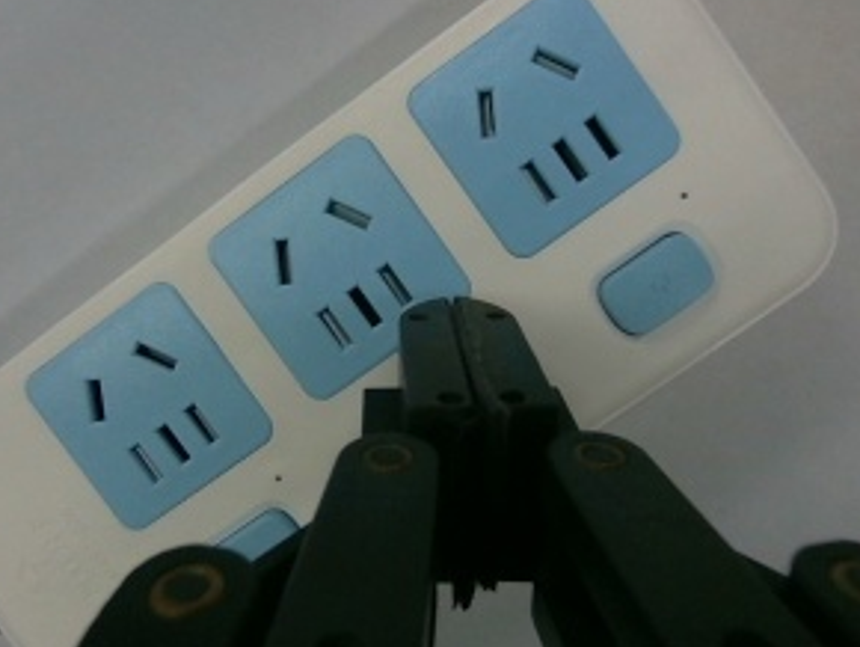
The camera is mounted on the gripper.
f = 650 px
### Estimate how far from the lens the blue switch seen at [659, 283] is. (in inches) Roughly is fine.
4 inches

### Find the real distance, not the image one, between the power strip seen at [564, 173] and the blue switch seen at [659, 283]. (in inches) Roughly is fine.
1 inch

